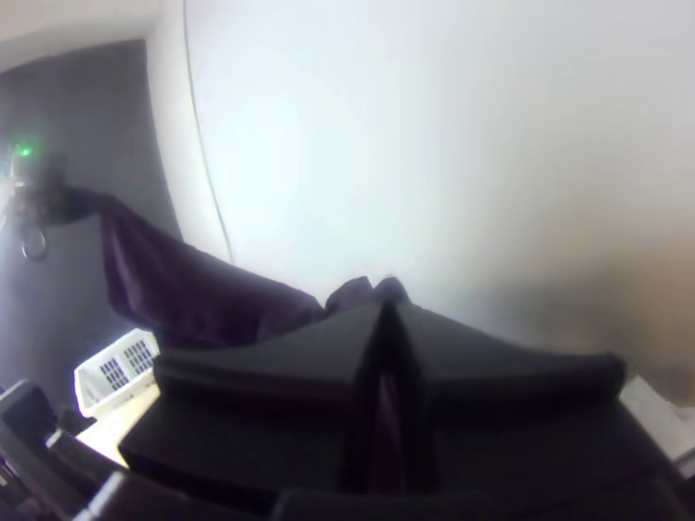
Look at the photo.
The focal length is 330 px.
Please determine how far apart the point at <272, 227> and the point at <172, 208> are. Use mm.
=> 971 mm
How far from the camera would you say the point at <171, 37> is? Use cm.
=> 111.0 cm
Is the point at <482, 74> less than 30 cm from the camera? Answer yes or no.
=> no
